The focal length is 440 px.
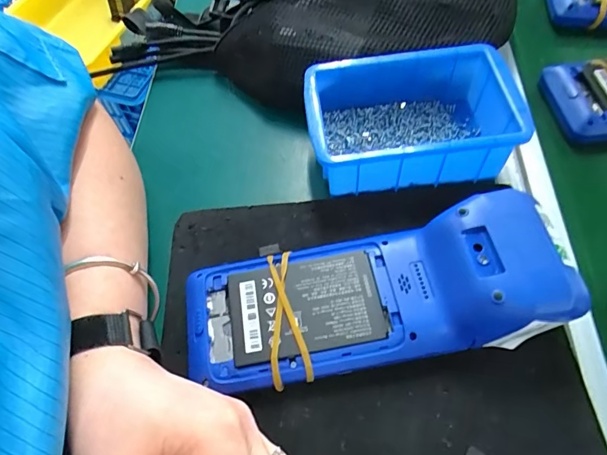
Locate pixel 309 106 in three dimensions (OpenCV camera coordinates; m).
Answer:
(0.004, -0.087, 0.313)

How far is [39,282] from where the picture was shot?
0.169m

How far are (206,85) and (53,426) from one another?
1.051 ft

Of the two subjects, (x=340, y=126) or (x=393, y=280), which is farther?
(x=340, y=126)

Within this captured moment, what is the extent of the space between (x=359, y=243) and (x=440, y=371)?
0.092 m

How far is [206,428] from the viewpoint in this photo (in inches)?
7.22

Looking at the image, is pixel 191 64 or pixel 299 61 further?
pixel 191 64

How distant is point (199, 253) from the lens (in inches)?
12.24

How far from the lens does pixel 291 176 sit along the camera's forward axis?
34.9cm

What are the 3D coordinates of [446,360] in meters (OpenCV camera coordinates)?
(0.086, 0.080, 0.261)

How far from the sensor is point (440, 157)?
29.6 cm

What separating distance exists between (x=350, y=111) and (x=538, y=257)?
0.623ft

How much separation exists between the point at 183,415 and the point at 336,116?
0.258 m

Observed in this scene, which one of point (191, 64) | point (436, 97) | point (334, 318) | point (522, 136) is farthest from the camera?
point (191, 64)

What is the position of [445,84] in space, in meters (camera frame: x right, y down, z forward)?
(0.117, -0.117, 0.360)

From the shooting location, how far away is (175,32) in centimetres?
40.8

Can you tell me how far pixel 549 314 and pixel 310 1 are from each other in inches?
11.59

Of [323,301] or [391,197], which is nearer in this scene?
[323,301]

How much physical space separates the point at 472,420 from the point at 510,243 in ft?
0.332

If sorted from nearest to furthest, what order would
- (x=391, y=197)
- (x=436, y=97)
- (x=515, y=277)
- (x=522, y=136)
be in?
(x=515, y=277), (x=522, y=136), (x=391, y=197), (x=436, y=97)

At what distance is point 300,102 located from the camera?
0.361m

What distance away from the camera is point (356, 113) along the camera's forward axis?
36.1 cm

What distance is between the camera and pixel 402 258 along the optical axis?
10.67 inches
